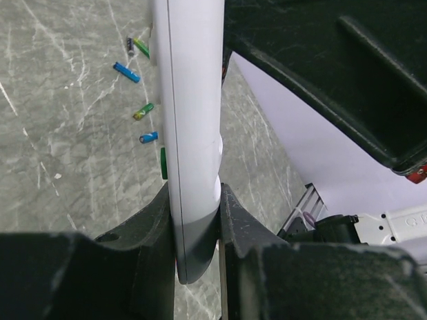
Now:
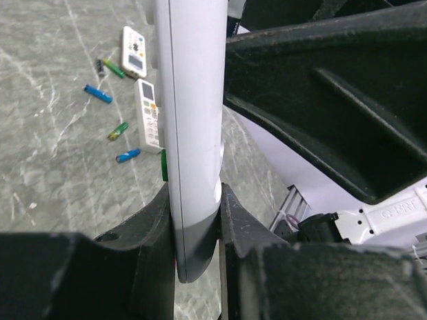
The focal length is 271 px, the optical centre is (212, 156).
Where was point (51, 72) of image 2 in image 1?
[82, 46]
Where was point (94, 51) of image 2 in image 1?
[125, 29]
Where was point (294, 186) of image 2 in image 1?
[312, 184]
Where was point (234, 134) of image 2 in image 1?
[256, 126]
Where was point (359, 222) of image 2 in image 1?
[381, 227]
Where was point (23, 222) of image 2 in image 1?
[47, 191]
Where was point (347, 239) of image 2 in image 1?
[366, 243]
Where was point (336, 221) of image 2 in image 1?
[355, 224]
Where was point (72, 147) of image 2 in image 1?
[98, 122]
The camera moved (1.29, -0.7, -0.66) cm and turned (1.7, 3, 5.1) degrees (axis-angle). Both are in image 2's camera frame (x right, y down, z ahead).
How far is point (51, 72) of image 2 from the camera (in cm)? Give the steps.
Match in image 1: (82, 46)
Lens distortion: small
With the camera's turn undone = (82, 46) rotated by (-1.7, -3, -5.1) degrees = (56, 65)
Parallax in y = 65 - 72 = -7 px, too small to triangulate
Estimated depth ~ 38.7 cm
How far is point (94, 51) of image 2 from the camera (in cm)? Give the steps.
Match in image 1: (125, 29)
Lens distortion: small
With the camera's turn undone = (125, 29) rotated by (-1.7, -3, -5.1) degrees = (100, 45)
Parallax in x = 100 - 94 = 6 px, too small to triangulate
Estimated depth ~ 47.6 cm
